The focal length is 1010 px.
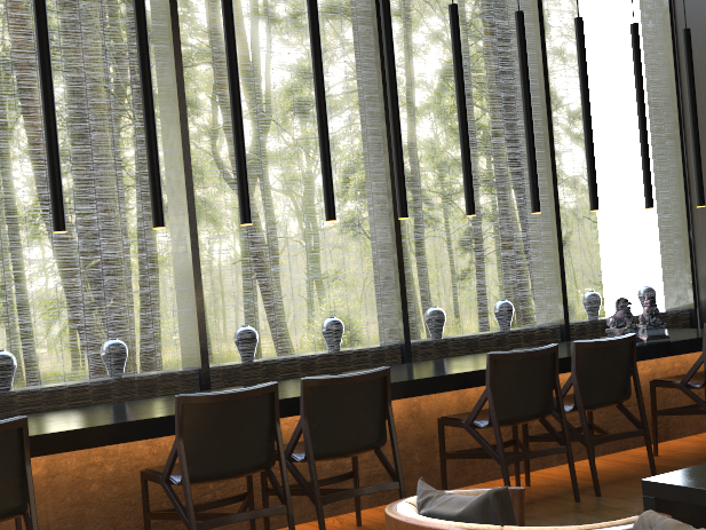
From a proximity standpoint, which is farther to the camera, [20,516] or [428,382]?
[428,382]

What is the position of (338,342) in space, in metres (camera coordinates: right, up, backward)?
(-0.10, -0.53, -6.91)

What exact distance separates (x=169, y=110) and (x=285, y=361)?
1764 mm

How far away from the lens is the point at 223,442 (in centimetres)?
432

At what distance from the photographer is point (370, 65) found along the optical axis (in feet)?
23.9

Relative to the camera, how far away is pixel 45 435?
14.4ft

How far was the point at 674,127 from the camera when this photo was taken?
342 inches

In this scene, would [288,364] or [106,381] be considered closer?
[106,381]

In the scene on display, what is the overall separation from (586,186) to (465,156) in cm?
245

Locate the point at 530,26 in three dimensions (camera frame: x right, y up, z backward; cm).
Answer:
(140, 187, -794)

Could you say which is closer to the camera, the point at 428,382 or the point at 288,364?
the point at 428,382

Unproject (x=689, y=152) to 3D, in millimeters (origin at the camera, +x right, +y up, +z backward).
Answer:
(2910, 972, -8602)

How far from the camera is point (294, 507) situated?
17.3 feet

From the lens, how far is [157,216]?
5.05 meters

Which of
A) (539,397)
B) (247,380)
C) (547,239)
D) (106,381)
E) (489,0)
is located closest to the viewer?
(539,397)

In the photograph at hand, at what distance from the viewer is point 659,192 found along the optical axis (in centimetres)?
886

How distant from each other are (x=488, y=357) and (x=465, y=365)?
87 cm

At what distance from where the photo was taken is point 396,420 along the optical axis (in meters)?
5.62

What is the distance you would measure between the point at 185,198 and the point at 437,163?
17166mm

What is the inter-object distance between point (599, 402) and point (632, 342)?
39cm

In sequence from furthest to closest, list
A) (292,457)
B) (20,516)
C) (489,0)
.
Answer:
(489,0) → (292,457) → (20,516)

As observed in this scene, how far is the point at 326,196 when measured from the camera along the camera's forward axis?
554cm

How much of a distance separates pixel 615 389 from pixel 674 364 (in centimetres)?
147
